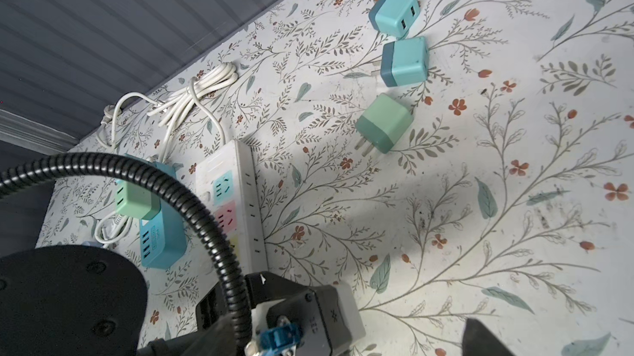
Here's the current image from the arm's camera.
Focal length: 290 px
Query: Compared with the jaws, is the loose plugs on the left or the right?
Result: Right
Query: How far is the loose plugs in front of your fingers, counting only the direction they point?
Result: 8.4 inches
